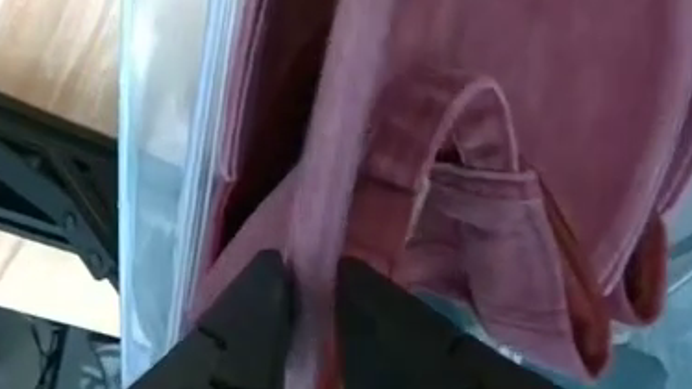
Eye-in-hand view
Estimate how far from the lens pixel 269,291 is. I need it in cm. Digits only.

8.7

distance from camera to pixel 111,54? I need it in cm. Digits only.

25.1

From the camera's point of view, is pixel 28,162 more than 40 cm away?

no

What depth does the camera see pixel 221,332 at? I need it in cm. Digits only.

7.3

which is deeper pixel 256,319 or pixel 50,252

pixel 50,252

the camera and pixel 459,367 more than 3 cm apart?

yes

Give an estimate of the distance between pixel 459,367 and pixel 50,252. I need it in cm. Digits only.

34.8

